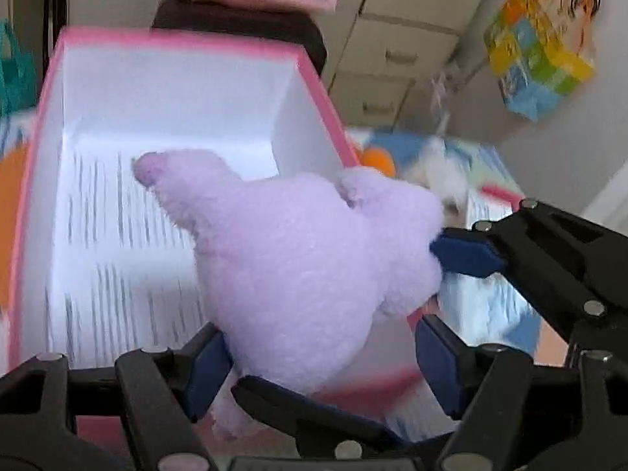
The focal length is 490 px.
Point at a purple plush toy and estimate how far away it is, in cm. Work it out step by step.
Position in the image: (303, 259)
Opposite edges: (270, 379), (292, 176)
Span in the image = √((292 − 270)² + (379 − 176)²) = 204 px
Physical span ≈ 6.0 cm
Distance = focal length × physical span ÷ span in the image = 490 × 6.0 ÷ 204 = 14.4 cm
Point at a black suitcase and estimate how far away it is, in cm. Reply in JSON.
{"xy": [177, 13], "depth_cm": 85.9}
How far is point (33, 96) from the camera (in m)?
0.913
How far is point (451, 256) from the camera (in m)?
0.185
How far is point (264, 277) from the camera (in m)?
0.129
